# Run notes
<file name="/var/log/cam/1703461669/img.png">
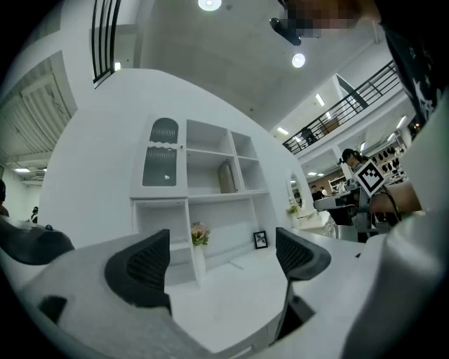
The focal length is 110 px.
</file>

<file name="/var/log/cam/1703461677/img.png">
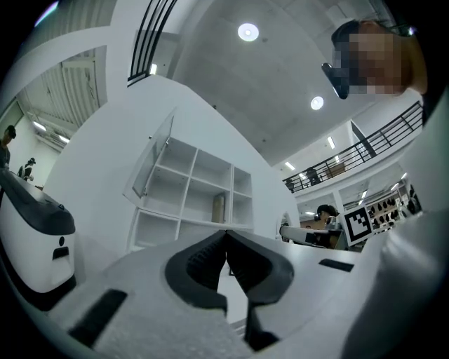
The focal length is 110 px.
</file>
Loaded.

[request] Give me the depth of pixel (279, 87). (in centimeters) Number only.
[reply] 321
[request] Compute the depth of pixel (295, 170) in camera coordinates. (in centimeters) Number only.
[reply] 607
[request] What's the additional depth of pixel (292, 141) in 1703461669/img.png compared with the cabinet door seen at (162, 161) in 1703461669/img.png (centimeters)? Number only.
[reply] 402
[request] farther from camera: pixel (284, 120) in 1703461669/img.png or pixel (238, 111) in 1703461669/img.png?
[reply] pixel (284, 120) in 1703461669/img.png
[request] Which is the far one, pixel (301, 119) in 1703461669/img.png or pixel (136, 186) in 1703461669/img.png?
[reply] pixel (301, 119) in 1703461669/img.png
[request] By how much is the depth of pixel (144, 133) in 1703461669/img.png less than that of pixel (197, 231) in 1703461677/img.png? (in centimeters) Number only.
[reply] 34
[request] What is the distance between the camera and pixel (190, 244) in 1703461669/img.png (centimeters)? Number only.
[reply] 48
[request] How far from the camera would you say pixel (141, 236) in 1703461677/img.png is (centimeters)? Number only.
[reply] 63
